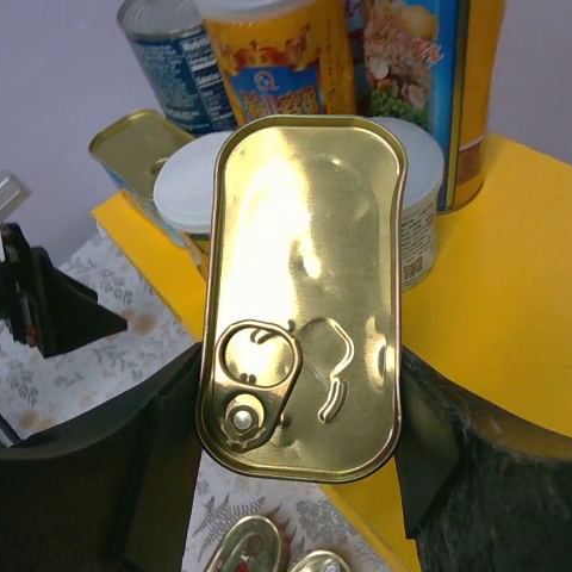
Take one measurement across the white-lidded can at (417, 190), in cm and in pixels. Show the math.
Physical span ≈ 8.0 cm
Edge pixels: (405, 120), (431, 268)
Span in the image = √((431 − 405)² + (268 − 120)²) = 150 px
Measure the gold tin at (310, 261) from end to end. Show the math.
Physical span ≈ 10.0 cm
Edge pixels: (293, 478), (322, 115)
Span in the image = √((322 − 293)² + (478 − 115)²) = 364 px
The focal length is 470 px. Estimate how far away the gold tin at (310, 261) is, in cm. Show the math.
Depth = focal length × physical span ÷ span in the image = 470 × 10.0 ÷ 364 = 12.9 cm
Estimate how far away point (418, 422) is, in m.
0.100
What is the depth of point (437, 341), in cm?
24.1
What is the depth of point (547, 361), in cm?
22.4
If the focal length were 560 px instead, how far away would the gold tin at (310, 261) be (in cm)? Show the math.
Depth = focal length × physical span ÷ span in the image = 560 × 10.0 ÷ 364 = 15.4 cm
